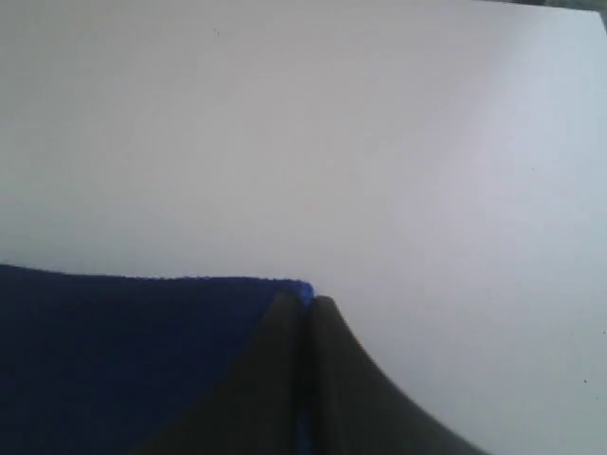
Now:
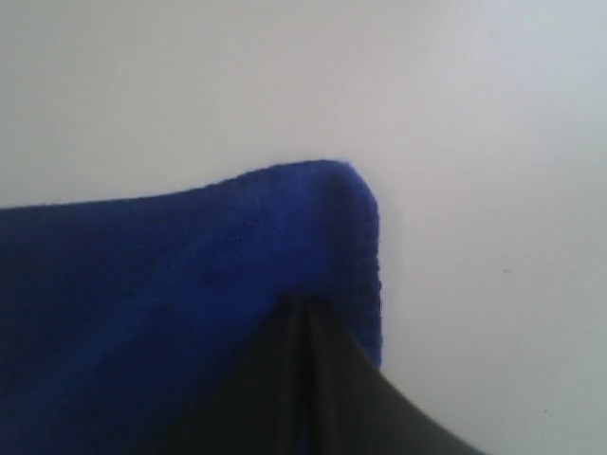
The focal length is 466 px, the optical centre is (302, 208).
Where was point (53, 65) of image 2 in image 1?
[309, 137]
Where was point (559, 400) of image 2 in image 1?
[494, 258]
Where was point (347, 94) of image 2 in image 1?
[414, 152]
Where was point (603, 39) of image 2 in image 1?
[517, 139]
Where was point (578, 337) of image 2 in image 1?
[502, 239]
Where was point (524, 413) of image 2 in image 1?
[481, 261]
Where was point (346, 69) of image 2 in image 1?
[414, 144]
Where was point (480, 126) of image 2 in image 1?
[466, 166]
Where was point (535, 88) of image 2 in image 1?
[488, 155]
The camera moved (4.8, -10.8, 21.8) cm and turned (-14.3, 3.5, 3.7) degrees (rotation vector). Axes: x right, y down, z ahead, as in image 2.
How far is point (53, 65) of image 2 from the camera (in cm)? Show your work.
In image 1: (309, 137)
Lens distortion: small
Corrected for the turn = (309, 137) rotated by (14.3, -3.5, -3.7) degrees = (271, 11)
Disparity in x = 271 - 53 = 218 px
Pixels from centre = 271 - 302 = -31 px
Depth = (focal length * move right - pixels from centre * move ahead) / disparity = (466 * 4.8 - (-31) * 21.8) / 218 = (2236.8 - (-675.8)) / 218 = 2912.6 / 218 = 13.4 cm
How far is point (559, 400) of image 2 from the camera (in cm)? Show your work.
In image 1: (494, 258)
Lens distortion: small
Corrected for the turn = (494, 258) rotated by (14.3, -3.5, -3.7) degrees = (462, 130)
Disparity in y = 130 - 400 = -270 px
Pixels from centre = 130 - 208 = -78 px
Depth = (focal length * move down - pixels from centre * move ahead) / disparity = (466 * (-10.8) - (-78) * 21.8) / (-270) = (-5032.8 - (-1700.4)) / (-270) = -3332.4 / (-270) = 12.3 cm
